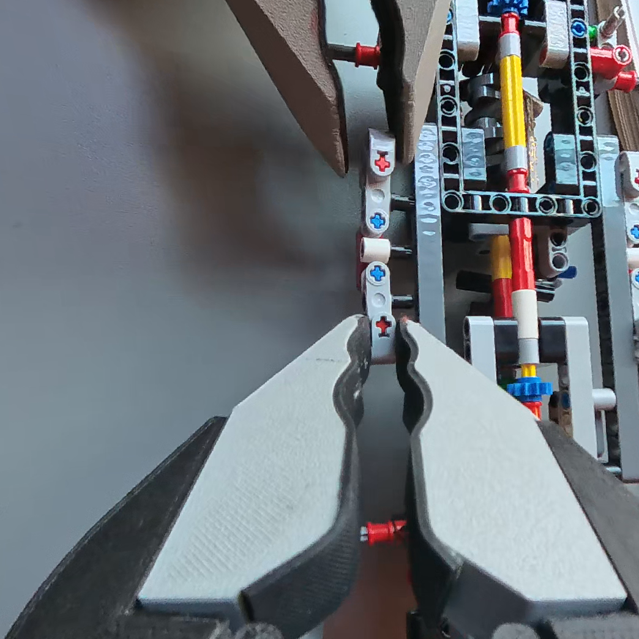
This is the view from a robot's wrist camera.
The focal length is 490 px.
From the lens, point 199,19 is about 0.21m away.
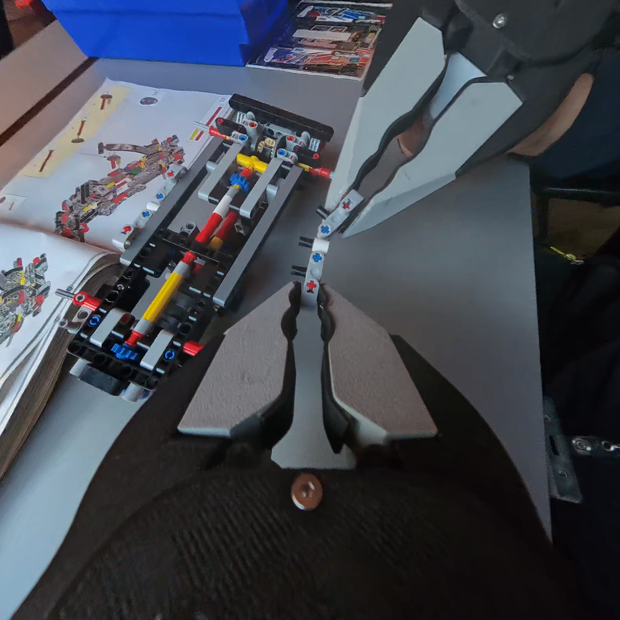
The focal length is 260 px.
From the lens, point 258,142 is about 0.21m away.
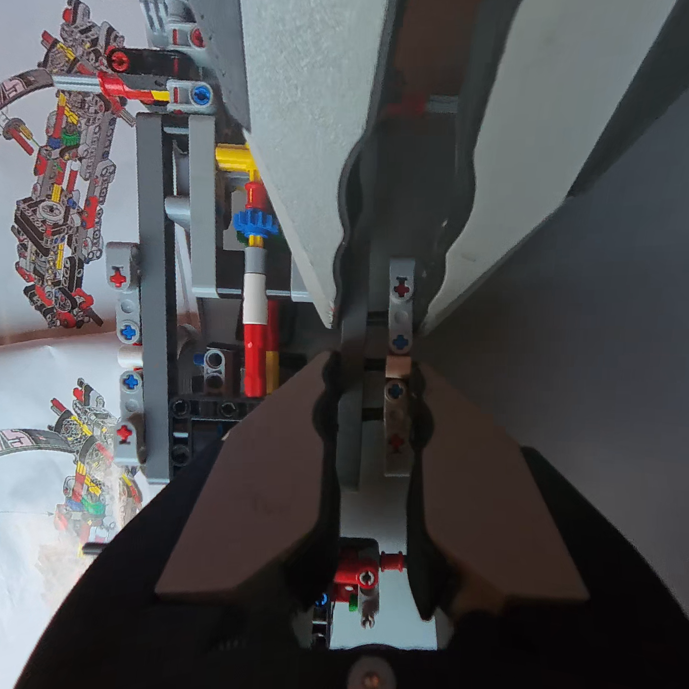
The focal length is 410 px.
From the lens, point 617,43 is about 0.07m away.
